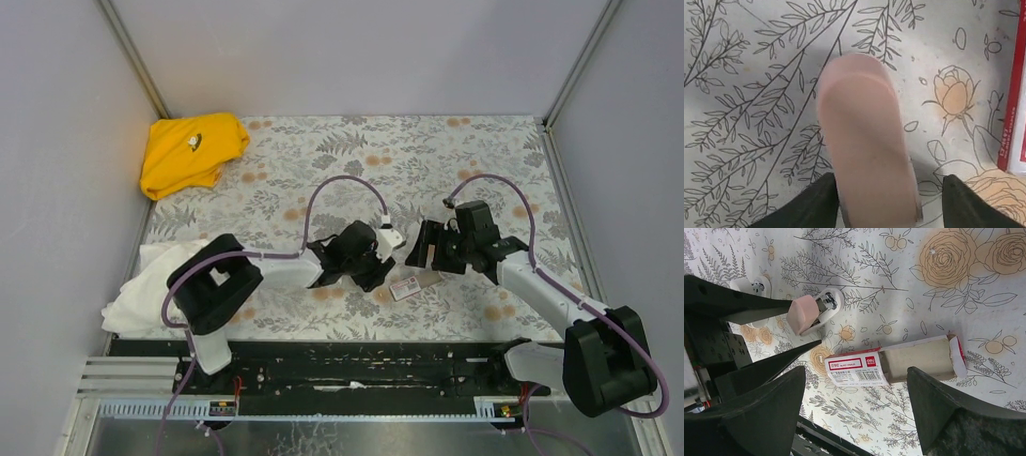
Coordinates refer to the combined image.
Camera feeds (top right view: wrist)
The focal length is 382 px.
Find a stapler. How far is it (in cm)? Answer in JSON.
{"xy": [865, 143], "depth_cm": 10.6}
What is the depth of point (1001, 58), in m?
0.152
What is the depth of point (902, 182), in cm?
11.5
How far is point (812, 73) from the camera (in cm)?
14.7
